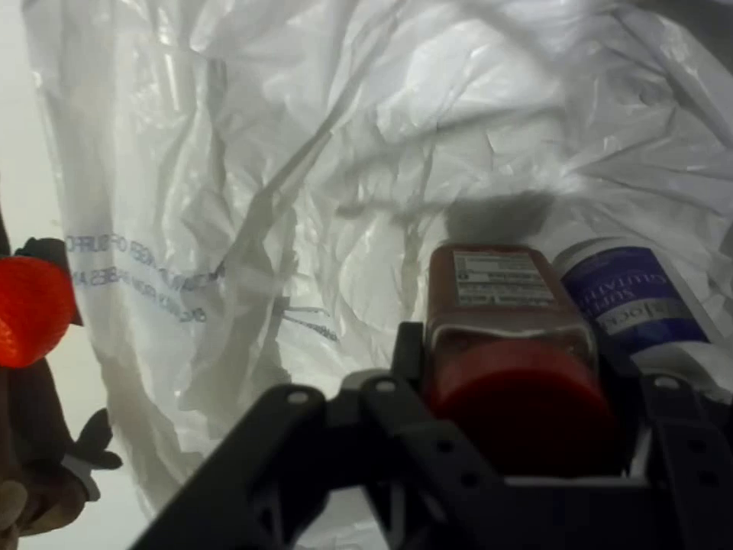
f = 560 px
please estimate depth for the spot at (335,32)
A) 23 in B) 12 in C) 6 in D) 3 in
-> C)
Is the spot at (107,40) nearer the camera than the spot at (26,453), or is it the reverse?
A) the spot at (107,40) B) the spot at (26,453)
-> A)
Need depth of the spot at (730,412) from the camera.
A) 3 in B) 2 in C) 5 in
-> C)
